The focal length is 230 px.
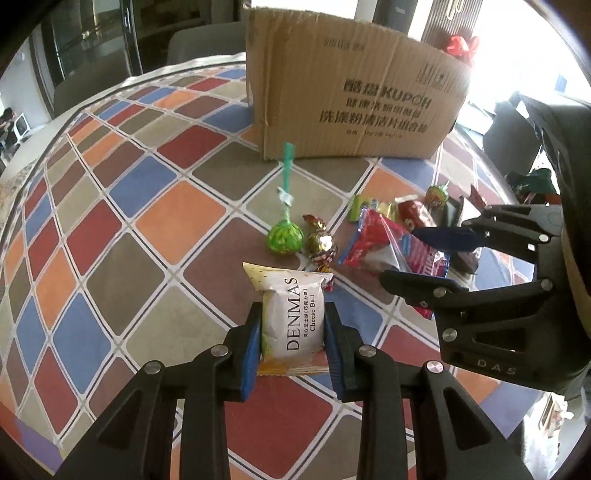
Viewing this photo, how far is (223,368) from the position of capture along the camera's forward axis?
0.070 meters

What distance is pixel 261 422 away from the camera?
114mm

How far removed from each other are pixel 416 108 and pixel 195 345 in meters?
0.283

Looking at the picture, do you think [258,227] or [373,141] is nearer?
[258,227]

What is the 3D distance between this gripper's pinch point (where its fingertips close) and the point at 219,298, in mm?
55

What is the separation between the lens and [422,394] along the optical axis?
5.6 cm

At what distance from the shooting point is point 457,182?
245mm

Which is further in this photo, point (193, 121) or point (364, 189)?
point (193, 121)

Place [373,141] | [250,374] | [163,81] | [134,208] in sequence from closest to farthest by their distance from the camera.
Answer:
1. [250,374]
2. [134,208]
3. [373,141]
4. [163,81]

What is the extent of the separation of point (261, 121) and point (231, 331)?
164 mm

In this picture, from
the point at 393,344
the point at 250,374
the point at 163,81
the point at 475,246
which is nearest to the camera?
the point at 250,374

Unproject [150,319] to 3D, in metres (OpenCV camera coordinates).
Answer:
(-0.104, 0.050, 0.137)

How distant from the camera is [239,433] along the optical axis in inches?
4.28

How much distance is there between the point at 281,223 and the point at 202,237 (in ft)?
0.217

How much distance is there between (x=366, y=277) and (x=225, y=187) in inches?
5.75

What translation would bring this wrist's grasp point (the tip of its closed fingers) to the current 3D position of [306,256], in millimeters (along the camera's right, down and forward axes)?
(10, -31, 41)

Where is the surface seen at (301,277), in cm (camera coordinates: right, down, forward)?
(0.4, 1.3, 10.9)

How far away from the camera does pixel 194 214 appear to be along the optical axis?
0.593 feet

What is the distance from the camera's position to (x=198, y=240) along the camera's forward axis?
0.170 meters

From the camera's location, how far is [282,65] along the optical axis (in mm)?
122

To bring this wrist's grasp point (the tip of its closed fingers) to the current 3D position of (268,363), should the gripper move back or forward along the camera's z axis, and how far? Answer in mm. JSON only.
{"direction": "back", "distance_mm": 34}

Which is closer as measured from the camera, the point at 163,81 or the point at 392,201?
the point at 392,201

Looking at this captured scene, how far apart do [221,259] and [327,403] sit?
12.8cm

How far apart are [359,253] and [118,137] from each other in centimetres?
36.4

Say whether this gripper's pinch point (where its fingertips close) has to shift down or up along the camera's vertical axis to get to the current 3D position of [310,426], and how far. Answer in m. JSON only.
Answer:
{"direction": "down", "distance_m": 0.079}

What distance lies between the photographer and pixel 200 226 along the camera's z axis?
0.176 metres

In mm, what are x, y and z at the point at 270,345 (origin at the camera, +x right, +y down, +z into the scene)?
(-10, 42, 96)
